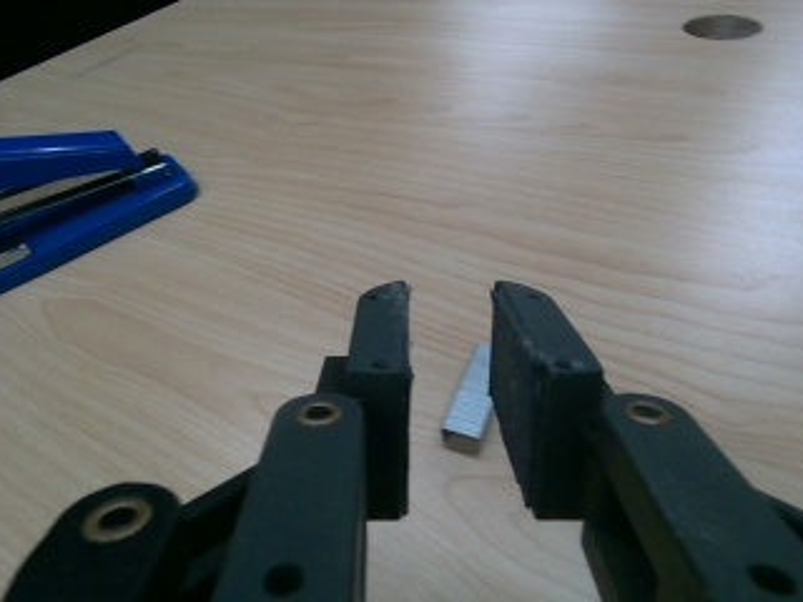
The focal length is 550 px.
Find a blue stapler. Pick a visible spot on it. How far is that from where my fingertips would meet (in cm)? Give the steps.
Where the fingertips would meet: at (451, 332), depth ≈ 11.2 cm
Blue stapler: at (1, 206), depth ≈ 26.2 cm
Ahead = object depth - fingertip depth = 26.2 - 11.2 = 15.0 cm
Right of the fingertips ≈ -20.6 cm
Down from the fingertips ≈ -5.2 cm
Distance = √(ahead² + right² + down²) = √(15.0² + (-20.6)² + (-5.2)²) = 26.0 cm
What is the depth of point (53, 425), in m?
0.20
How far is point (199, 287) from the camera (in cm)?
24.2
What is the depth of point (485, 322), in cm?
20.6
